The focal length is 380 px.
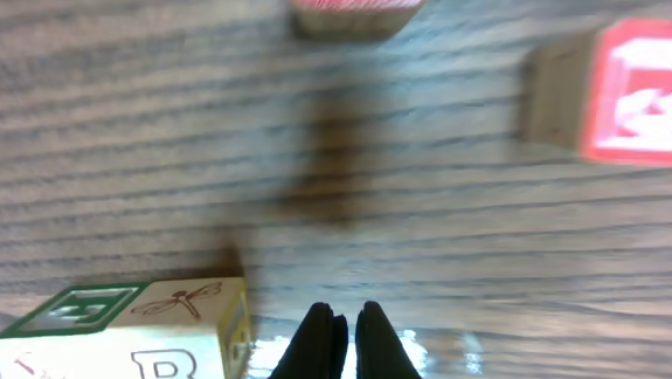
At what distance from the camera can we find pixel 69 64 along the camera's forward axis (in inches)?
4.38

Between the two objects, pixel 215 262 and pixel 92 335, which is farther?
pixel 215 262

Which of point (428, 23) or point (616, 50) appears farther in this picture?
point (428, 23)

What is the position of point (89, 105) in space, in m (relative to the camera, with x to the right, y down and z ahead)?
(-0.075, -0.025, 0.114)

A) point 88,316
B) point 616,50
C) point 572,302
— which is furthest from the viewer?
point 572,302

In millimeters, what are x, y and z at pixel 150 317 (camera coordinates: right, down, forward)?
(-50, 34, 101)

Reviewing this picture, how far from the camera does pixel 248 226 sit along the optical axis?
12.1cm

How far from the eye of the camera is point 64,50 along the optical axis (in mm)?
110

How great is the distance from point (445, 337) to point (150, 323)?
92 millimetres

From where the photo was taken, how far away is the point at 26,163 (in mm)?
118

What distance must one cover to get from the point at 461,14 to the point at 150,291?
0.124m

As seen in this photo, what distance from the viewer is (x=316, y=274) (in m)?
0.124

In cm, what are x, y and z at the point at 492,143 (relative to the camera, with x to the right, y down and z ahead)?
(4.7, -1.4, 11.5)

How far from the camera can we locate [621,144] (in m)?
0.084

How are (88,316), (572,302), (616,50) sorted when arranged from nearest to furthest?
(616,50) → (88,316) → (572,302)

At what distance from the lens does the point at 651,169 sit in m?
0.115

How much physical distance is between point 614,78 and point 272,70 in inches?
3.33

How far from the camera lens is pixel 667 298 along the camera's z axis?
0.124 meters

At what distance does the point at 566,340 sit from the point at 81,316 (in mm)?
153

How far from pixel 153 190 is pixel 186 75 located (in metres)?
0.037

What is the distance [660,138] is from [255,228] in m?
0.108

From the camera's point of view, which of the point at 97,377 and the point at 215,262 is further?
the point at 215,262

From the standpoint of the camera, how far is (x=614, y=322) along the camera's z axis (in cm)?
12.7
